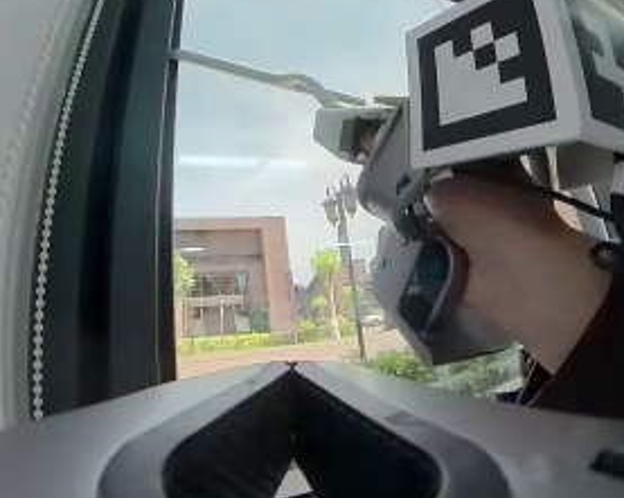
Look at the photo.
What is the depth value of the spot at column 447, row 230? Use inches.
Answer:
5.9 inches
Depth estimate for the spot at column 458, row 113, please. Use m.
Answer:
0.110 meters
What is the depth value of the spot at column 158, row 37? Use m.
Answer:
0.251 meters
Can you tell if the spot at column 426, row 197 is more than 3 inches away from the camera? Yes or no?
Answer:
Yes
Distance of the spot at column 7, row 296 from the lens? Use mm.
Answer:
130 millimeters
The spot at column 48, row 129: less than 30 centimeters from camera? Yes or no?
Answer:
Yes
